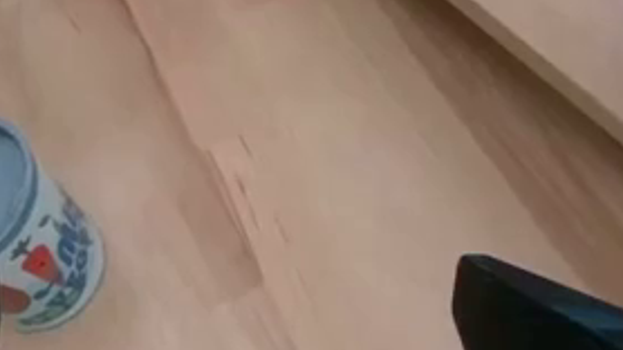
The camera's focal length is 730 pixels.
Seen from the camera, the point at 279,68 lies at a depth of 36.6 centimetres.
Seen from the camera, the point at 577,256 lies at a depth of 31.6 centimetres.
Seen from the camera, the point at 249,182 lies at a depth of 33.9 centimetres.
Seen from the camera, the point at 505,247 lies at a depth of 31.9 centimetres.
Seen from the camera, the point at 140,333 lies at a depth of 31.2 centimetres.
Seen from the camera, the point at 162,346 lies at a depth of 30.8 centimetres.
